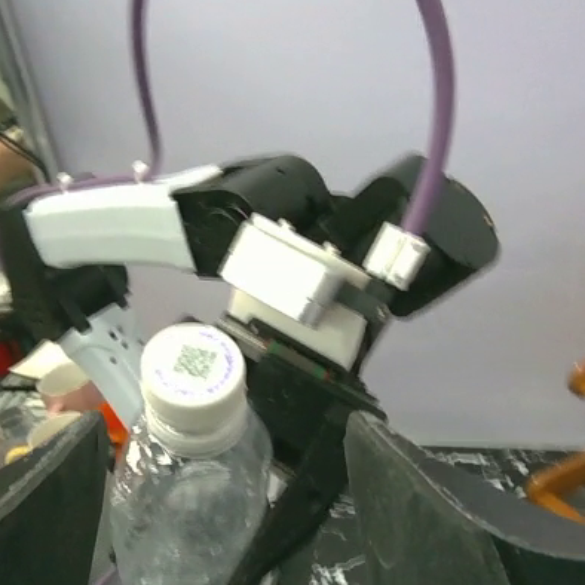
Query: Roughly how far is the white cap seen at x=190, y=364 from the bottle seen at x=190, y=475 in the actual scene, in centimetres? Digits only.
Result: 4.3
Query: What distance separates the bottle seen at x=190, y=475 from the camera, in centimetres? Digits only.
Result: 18.8
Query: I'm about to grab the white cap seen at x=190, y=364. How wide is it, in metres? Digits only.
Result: 0.028
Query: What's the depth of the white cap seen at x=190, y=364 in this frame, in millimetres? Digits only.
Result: 165
